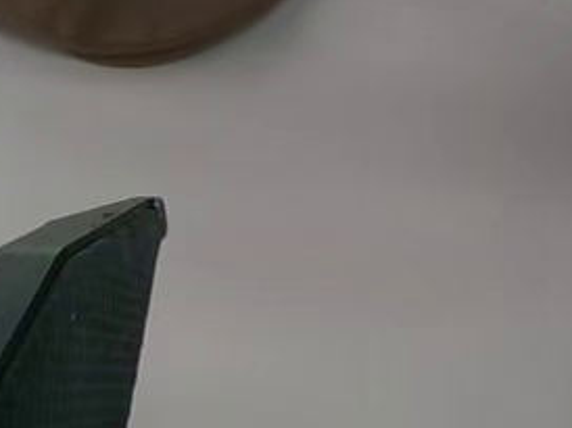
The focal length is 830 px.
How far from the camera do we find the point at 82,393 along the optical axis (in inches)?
3.11

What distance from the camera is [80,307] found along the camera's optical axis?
7.9 centimetres

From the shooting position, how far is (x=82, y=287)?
3.14 inches

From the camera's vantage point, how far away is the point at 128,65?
0.43 meters

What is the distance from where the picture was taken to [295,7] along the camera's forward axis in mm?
453

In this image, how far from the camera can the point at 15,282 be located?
7.5 cm

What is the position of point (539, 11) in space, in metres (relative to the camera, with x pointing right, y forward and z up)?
(0.142, 0.446, 0.113)

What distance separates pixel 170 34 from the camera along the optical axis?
1.341 ft

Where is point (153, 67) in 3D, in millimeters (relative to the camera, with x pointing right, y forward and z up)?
(-67, 427, 75)

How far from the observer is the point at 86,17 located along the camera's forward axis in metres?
0.40

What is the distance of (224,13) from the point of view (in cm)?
41.5
